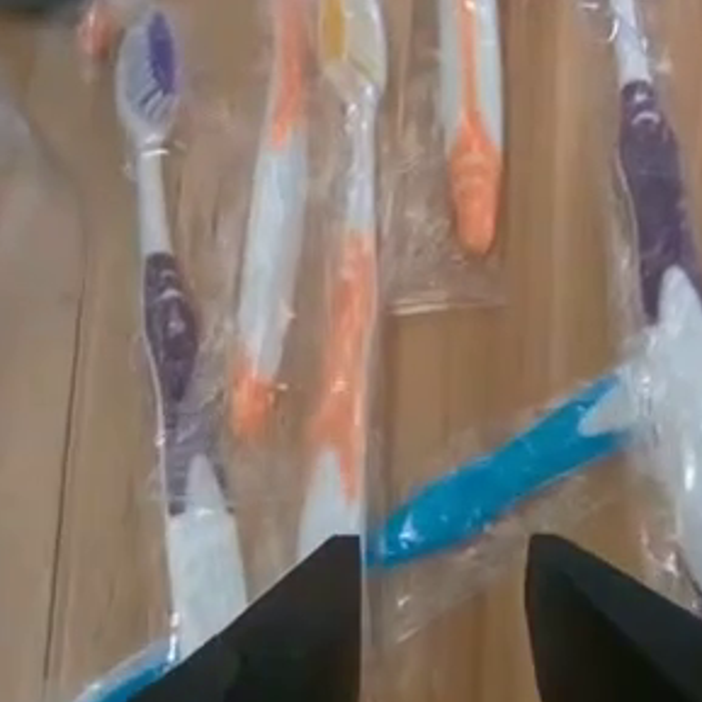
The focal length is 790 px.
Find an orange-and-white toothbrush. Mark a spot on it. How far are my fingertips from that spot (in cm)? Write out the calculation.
Where the fingertips would meet: at (457, 567), depth: about 11.0 cm
Orange-and-white toothbrush: at (462, 95), depth: about 17.8 cm
Forward = object depth - fingertip depth = 17.8 - 11.0 = 6.8 cm
Right of the fingertips: about 0.8 cm
Down from the fingertips: about -9.5 cm
Distance = sqrt(forward^2 + right^2 + down^2) = sqrt(6.8^2 + 0.8^2 + (-9.5)^2) = 11.7 cm
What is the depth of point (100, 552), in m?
0.162
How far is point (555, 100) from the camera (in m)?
0.176
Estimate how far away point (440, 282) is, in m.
0.168
